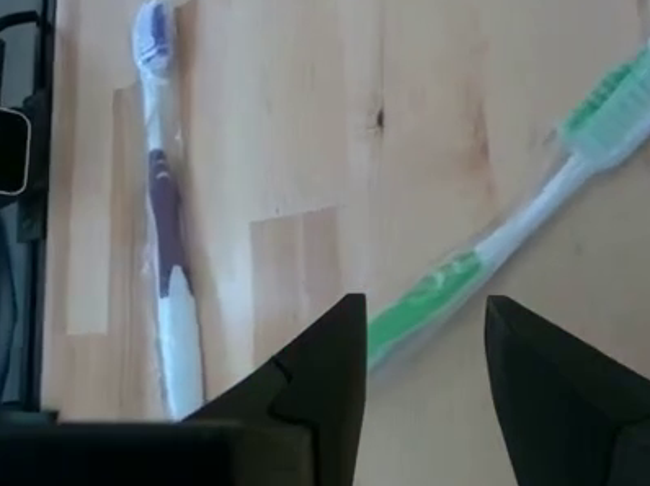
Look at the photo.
What two moves in the plane at right angles to the fingers would put the TCP in line with the toothbrush located at (x=634, y=98) (cm)? A rough figure will do. Answer: 5 cm to the right, 4 cm up
Is the purple handle left or right of the gripper, and by how much (cm)? A rough figure will do. Answer: 9 cm to the left
Quick check: fingertips to the purple handle, along the approach axis, how far (cm)? A rough figure will do. Answer: 10 cm
How far does the arm still need to advance before the fingertips are even with the toothbrush located at (x=634, y=98) (cm)? A rough figure will do. Answer: 2 cm
